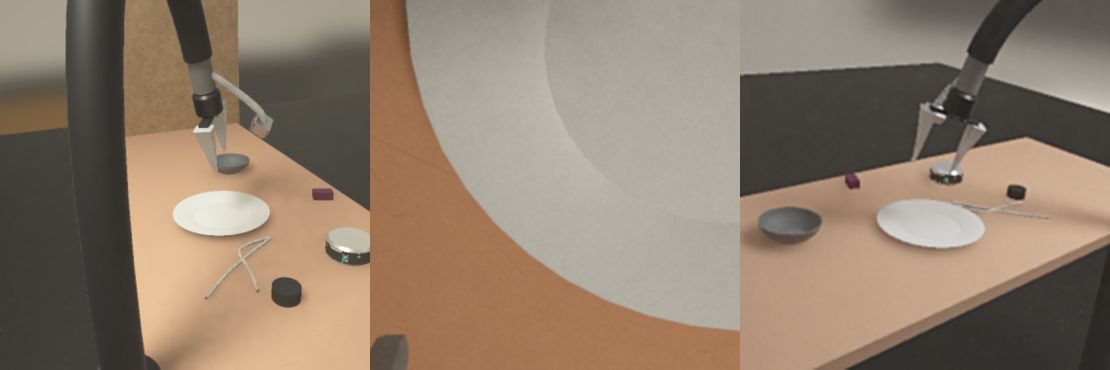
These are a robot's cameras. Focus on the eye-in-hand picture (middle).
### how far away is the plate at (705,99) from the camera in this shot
around 21.6 cm

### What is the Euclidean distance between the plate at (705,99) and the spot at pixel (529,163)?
around 7.1 cm

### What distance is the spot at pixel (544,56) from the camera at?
around 22.4 cm

